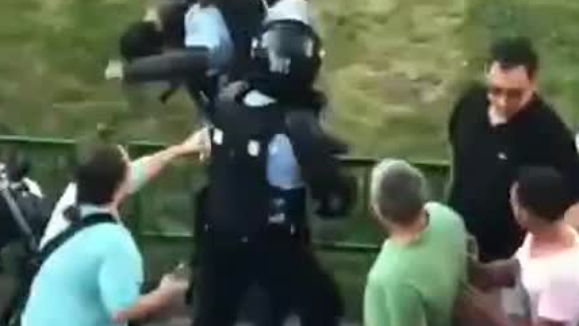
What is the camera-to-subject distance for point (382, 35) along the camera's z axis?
45.7 feet

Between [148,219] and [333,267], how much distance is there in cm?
103

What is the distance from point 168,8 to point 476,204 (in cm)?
191

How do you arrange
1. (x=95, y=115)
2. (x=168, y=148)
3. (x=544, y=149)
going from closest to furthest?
(x=544, y=149)
(x=168, y=148)
(x=95, y=115)

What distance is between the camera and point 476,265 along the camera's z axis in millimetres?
7971

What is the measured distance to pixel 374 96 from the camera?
1331cm

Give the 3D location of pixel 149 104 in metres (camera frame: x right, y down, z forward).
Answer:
(-0.86, -0.36, 13.16)

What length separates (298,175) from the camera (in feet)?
28.6

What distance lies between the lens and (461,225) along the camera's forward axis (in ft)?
25.6

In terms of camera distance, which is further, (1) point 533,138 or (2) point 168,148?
(2) point 168,148

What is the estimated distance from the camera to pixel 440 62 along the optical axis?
13613 millimetres

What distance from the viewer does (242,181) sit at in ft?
28.7

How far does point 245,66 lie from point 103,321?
1.90m

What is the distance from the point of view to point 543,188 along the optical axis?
745 centimetres

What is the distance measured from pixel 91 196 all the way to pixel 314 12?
6230 mm

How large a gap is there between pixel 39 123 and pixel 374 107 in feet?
6.73

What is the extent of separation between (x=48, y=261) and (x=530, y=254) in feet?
5.69

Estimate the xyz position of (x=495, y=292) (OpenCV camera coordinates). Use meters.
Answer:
(0.77, 0.48, 7.95)

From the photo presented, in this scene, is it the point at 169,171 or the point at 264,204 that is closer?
the point at 264,204

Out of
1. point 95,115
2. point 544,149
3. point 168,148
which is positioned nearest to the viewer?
point 544,149

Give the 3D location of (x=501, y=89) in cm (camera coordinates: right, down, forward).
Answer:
(85, -29, 855)

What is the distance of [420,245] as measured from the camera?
7568 millimetres

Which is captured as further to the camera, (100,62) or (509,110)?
(100,62)
